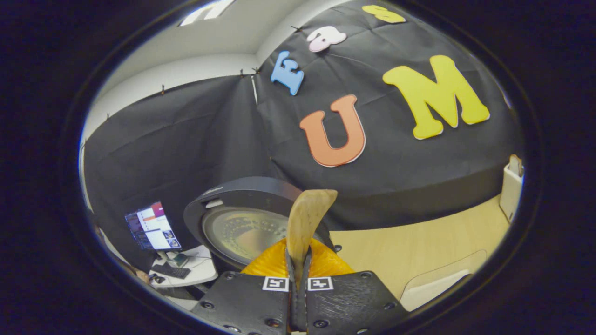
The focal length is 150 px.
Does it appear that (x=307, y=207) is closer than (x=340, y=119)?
Yes

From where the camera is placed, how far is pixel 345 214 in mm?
714

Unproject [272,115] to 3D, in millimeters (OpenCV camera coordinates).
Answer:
(-150, -484, 898)

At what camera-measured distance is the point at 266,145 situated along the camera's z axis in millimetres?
991

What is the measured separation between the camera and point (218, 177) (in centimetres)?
91.8

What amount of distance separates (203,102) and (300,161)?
876 millimetres

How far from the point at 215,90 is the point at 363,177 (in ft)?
3.935

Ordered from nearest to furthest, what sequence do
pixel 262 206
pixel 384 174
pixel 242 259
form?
pixel 262 206, pixel 242 259, pixel 384 174

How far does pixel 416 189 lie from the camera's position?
1.421 ft

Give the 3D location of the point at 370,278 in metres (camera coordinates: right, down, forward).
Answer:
(0.043, 0.063, 0.061)

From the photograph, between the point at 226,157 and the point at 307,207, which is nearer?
the point at 307,207

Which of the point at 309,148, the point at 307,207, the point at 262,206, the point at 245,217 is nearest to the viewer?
the point at 307,207

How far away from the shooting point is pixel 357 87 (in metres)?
0.480

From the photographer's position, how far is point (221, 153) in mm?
923

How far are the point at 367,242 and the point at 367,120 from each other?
0.533m

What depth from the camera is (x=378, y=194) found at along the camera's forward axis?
56.0 centimetres

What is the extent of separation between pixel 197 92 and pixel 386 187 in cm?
135.1

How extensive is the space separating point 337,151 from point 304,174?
0.244 meters

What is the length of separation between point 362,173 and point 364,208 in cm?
18.1

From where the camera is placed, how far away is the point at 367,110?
1.611ft

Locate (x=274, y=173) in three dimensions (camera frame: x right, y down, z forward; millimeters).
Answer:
(-140, -55, 979)

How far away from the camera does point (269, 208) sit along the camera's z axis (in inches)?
5.98

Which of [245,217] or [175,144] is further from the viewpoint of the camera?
[175,144]
